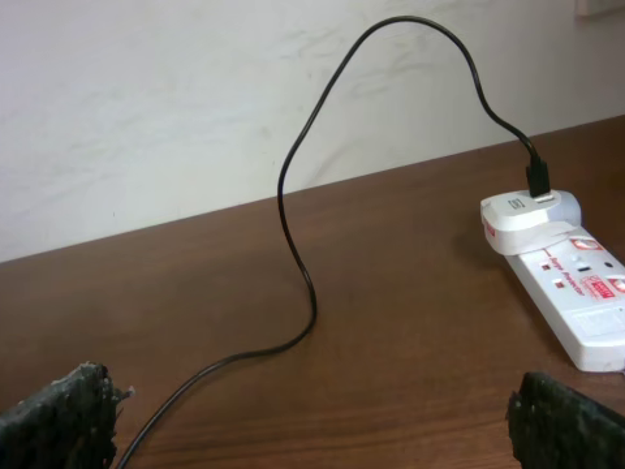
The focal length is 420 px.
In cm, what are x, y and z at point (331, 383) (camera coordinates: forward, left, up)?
(30.8, -1.4, -10.9)

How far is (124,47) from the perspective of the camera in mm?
538

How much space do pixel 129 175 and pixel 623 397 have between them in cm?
61.6

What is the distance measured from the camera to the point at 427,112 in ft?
1.890

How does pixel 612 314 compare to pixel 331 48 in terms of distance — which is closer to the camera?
pixel 612 314

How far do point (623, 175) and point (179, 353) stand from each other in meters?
0.488

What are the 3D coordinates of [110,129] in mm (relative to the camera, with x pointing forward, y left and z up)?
(589, 282, 146)

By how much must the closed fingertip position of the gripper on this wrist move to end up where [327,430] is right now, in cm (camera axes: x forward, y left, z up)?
(18.0, -0.9, -9.3)

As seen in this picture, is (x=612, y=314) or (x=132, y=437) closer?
(x=612, y=314)

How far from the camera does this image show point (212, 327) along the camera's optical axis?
15.90 inches

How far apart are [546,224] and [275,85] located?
0.381 metres

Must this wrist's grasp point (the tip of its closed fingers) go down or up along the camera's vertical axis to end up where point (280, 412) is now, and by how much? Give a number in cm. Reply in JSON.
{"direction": "down", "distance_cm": 9.1}

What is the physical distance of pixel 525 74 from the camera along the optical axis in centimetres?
54.9

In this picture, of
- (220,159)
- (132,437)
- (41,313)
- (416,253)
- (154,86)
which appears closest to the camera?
(132,437)

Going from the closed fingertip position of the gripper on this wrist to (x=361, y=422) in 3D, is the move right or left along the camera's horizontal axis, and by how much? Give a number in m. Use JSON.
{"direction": "right", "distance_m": 0.031}

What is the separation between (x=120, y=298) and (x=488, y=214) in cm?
41.1

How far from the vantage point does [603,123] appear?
566 mm

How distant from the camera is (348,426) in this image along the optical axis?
10.77 inches

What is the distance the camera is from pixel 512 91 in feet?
1.838

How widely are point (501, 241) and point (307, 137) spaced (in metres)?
0.334

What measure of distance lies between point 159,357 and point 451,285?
269 millimetres

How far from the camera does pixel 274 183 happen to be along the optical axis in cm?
62.9

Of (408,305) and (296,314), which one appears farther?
(296,314)

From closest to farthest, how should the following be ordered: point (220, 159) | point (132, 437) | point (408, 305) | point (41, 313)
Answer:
point (132, 437), point (408, 305), point (41, 313), point (220, 159)

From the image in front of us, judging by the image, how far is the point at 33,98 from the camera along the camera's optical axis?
56.9cm

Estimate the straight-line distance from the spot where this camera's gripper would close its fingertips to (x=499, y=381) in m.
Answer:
0.224

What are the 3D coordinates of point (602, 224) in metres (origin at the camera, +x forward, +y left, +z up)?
(0.382, -0.267, 0.009)
